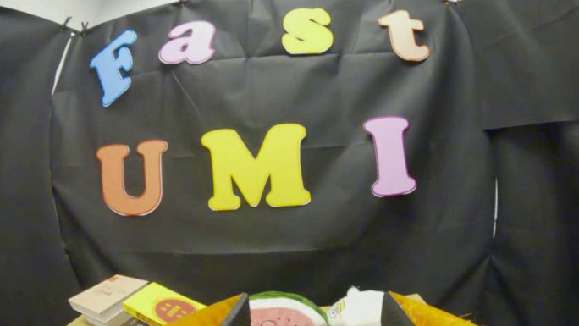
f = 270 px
Input: How far is the black cloth wall seen at (x=280, y=241) from where the picture was taken (centimetres)? Round it. Spell it out.
Output: Eighty-nine centimetres
Input: what is distance of the spot at pixel (x=212, y=301) to the camera
Give it in centimetres. Round it. Spell it out.
Output: Eighty-eight centimetres
Input: Locate a small white plush toy with one point.
Output: (x=358, y=311)
Input: Find the watermelon-slice plush toy and give the pixel.
Output: (x=284, y=317)
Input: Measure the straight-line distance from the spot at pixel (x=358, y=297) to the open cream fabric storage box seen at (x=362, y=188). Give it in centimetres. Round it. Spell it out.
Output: Not in view
Input: The yellow book seen at (x=163, y=306) from the spot at pixel (x=347, y=224), distance (centimetres)? Round it. Spell it out.
Output: Sixty-seven centimetres
